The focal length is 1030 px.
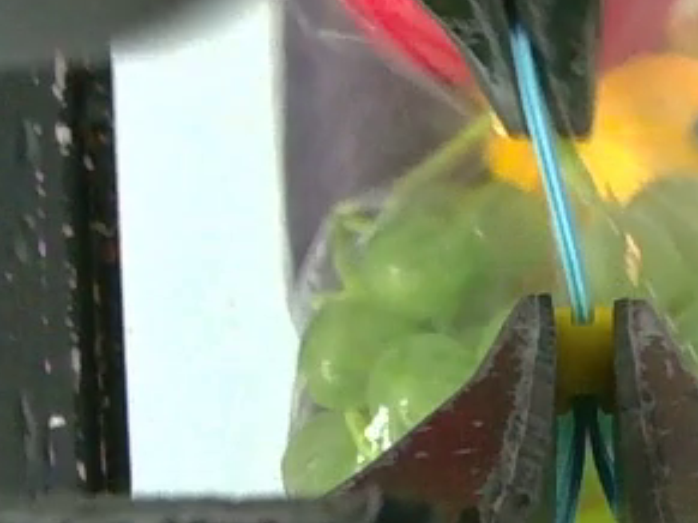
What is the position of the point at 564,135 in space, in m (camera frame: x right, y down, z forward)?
(0.034, -0.020, 0.163)

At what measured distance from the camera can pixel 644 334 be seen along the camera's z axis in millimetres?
118

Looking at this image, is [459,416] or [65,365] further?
[65,365]

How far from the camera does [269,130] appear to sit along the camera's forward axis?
14.98 inches

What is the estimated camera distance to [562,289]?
0.162 meters

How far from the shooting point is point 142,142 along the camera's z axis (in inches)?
15.04

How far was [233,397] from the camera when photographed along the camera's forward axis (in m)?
0.378

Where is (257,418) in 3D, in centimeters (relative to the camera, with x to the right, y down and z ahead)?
(-2.9, 5.4, 37.8)

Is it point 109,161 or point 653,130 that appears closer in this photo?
point 653,130

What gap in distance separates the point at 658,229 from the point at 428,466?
0.097 meters

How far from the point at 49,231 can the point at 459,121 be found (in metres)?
0.225

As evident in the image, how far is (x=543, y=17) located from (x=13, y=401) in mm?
287

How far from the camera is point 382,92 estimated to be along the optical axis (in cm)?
20.1

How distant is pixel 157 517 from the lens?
0.125 feet

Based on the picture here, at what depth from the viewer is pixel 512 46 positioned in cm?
14.4

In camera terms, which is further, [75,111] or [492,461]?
[75,111]

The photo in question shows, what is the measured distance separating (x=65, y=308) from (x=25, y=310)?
0.012m
